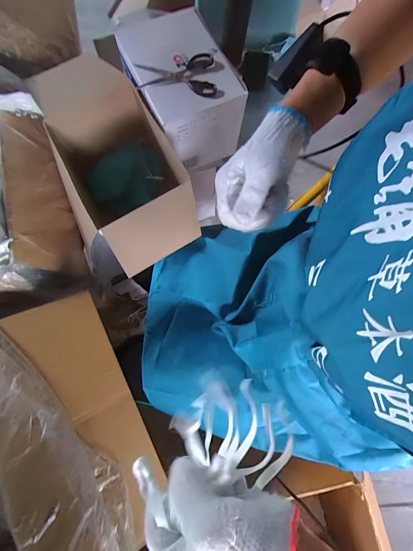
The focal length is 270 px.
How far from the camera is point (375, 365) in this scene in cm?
18.2

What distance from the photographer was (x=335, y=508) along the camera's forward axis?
30.53 inches

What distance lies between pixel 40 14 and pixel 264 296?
2.520ft

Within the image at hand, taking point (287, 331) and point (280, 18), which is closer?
point (287, 331)

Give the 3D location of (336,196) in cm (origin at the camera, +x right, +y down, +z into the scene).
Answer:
(12.3, -7.5, 25.5)

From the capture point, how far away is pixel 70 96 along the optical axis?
0.529 metres

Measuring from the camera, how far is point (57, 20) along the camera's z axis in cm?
61.7

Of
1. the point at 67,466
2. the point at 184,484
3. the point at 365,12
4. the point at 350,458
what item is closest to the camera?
the point at 184,484

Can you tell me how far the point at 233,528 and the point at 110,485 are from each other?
316 millimetres

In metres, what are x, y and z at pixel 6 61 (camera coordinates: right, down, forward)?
(-0.413, -0.442, 0.557)

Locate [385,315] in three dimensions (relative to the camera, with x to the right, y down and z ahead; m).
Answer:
(0.114, 0.026, 0.171)

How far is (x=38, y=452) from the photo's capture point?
0.381m

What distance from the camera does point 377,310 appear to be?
0.177m

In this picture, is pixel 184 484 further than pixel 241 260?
No

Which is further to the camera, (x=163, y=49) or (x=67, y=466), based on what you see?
(x=163, y=49)

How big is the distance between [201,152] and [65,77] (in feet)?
1.012

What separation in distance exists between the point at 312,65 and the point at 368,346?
0.314 meters

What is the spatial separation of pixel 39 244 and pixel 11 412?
27.0cm

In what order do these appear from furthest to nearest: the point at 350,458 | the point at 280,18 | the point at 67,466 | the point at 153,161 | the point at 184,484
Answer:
the point at 280,18
the point at 153,161
the point at 67,466
the point at 350,458
the point at 184,484

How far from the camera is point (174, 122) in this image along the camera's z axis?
53.0 centimetres

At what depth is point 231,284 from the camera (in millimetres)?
477

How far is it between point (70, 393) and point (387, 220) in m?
0.468

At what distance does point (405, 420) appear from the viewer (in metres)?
0.166
